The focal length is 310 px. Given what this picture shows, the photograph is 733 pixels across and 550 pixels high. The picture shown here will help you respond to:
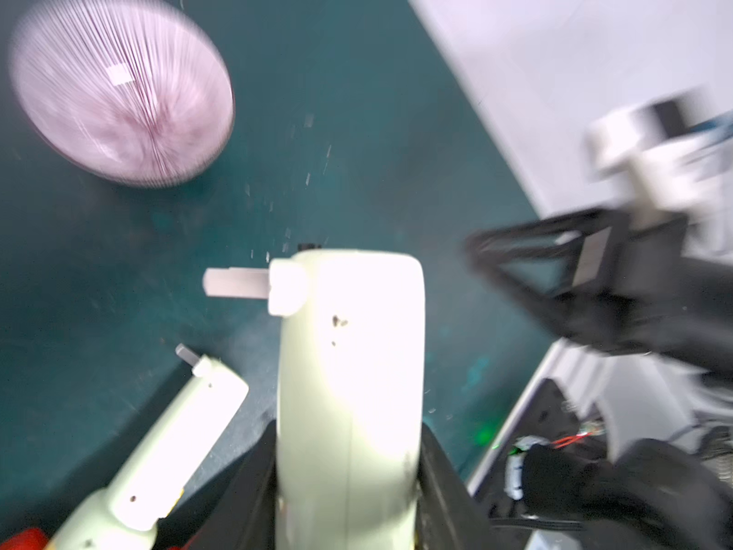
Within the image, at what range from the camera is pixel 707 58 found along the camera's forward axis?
11.99 inches

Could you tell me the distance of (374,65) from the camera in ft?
1.112

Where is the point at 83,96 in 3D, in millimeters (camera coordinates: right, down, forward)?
(-186, -110, 185)

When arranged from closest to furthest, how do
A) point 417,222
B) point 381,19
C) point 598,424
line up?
point 417,222 → point 381,19 → point 598,424

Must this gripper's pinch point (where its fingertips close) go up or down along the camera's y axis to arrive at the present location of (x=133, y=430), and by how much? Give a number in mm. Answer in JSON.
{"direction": "down", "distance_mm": 49}

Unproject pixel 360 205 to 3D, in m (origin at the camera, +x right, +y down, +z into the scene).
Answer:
(-0.007, -0.065, 0.302)

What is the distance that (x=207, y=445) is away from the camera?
19.0 centimetres

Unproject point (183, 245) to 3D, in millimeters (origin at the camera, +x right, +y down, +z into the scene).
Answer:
(-140, -21, 226)

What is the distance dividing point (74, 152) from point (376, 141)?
0.249 m

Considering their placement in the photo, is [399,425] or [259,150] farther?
[259,150]

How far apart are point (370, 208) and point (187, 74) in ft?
0.593

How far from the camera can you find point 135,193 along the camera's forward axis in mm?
216

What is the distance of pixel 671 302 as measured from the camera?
0.513 ft

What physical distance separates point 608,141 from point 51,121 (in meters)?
0.339

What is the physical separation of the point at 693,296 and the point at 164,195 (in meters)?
0.322

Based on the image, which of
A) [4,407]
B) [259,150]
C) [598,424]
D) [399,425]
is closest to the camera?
[399,425]

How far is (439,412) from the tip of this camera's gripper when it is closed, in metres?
0.238

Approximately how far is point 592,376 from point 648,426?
12.6 centimetres

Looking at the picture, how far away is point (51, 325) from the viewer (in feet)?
0.605

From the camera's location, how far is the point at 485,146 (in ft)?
1.317

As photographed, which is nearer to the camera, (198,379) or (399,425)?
(399,425)

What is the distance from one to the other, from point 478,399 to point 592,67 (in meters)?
0.368

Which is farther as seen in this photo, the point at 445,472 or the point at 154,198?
the point at 154,198

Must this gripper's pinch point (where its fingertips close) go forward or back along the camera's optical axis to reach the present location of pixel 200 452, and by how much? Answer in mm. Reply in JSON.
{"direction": "forward", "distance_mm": 91}

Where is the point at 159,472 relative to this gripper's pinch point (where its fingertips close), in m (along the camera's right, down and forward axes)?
(-0.112, 0.059, 0.076)

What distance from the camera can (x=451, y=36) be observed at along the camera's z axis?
0.435m

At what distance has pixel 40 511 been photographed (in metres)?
0.171
